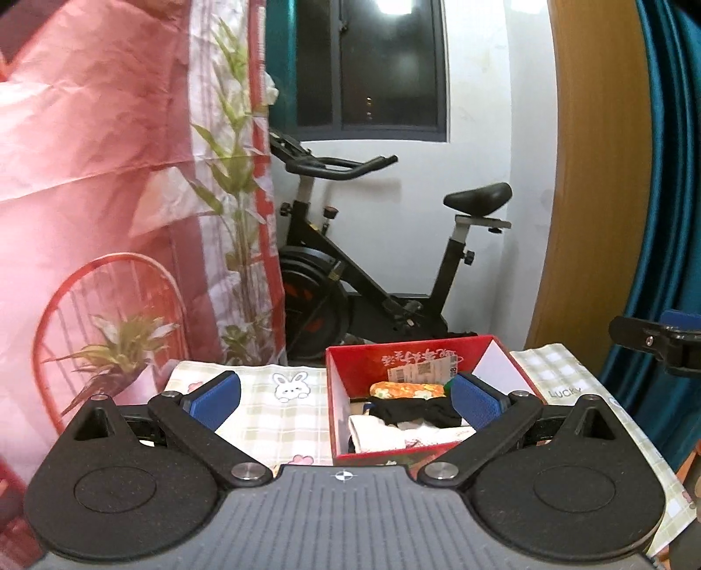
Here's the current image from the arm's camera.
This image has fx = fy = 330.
If you measured from the camera, would the pink printed backdrop at [110, 176] or the spot at pixel [142, 463] be closer?

The spot at pixel [142, 463].

Say the depth of the black cloth at [414, 412].

17.2 inches.

Looking at this photo, would you say the spot at pixel [207, 166] is nearer to the camera than the orange flowered soft roll at [405, 389]? Yes or no?

No.

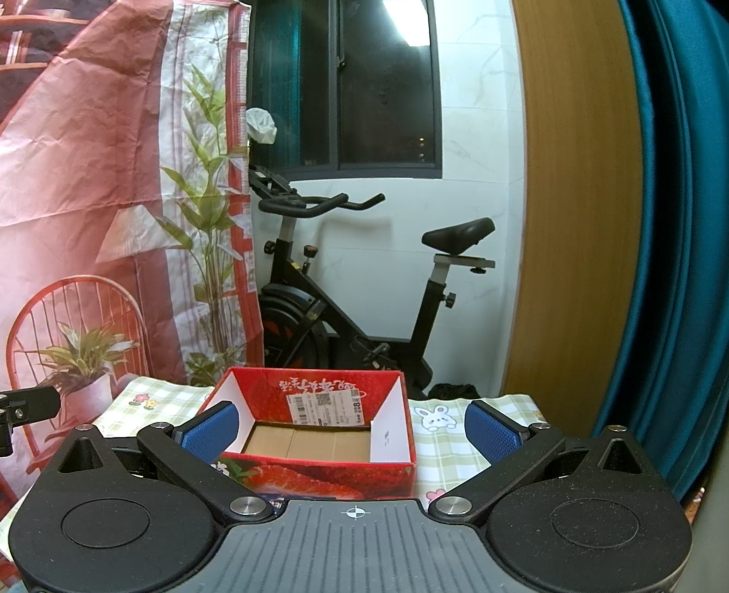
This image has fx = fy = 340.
If you measured from the camera, would the wooden panel at [569, 181] or the spot at pixel [454, 216] be closer?

The wooden panel at [569, 181].

Say the depth of the spot at pixel [509, 389].

32.8 inches.

Looking at this photo, would you say the spot at pixel [371, 573] is nearer to the camera than the spot at pixel [175, 47]? Yes or no?

Yes.

